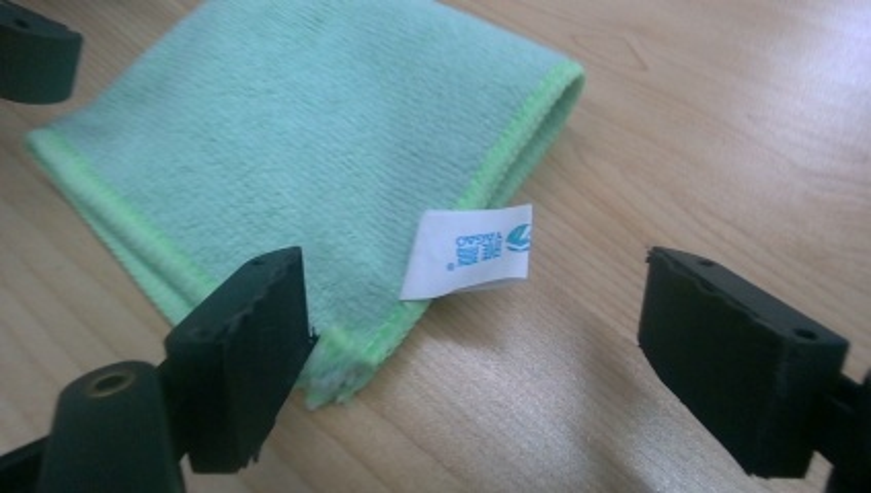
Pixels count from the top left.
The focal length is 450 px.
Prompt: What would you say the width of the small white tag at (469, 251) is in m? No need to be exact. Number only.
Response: 0.02

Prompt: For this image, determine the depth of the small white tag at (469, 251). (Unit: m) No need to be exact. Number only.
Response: 0.10

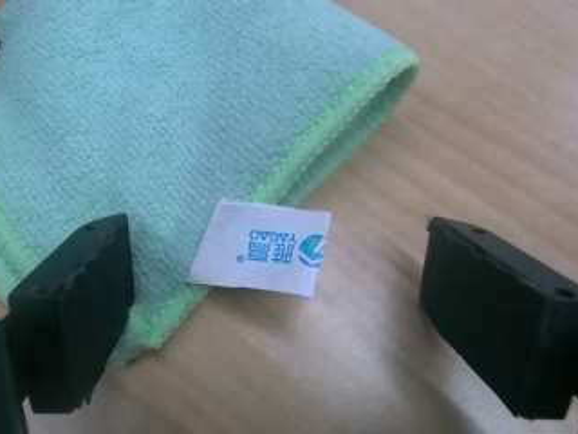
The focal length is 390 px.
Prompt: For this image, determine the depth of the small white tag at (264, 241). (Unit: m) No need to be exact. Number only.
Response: 0.10

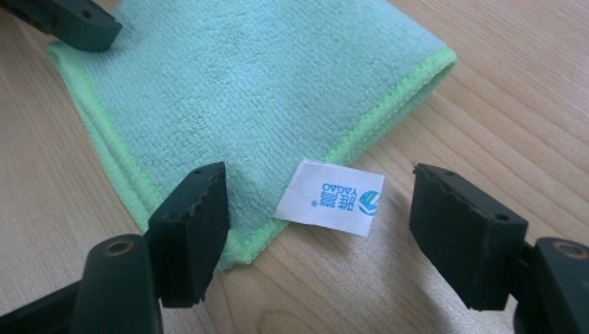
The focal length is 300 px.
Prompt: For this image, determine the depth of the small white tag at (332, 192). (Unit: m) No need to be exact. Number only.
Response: 0.09

